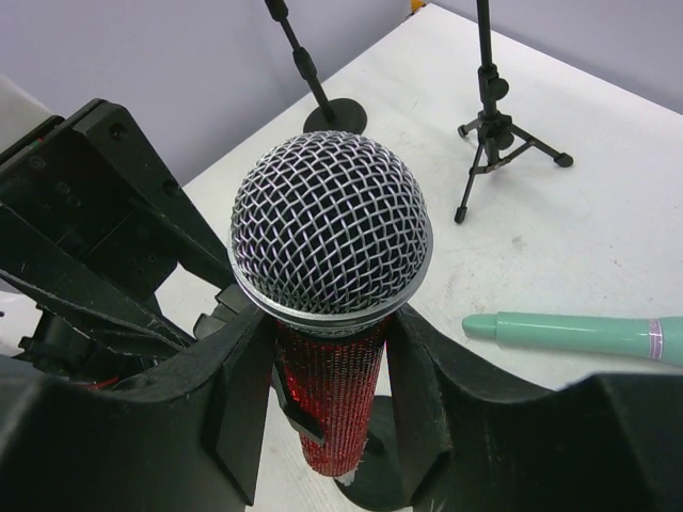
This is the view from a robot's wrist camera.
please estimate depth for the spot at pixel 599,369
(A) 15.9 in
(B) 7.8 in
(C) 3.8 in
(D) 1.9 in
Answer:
A
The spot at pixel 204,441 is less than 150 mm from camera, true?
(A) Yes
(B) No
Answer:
A
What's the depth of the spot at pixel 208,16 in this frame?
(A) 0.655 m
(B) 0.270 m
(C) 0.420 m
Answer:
A
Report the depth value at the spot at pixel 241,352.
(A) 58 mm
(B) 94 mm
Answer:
B
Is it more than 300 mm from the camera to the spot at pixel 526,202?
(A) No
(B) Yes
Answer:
B
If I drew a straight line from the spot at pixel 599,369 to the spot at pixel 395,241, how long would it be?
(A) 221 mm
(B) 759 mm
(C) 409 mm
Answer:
C
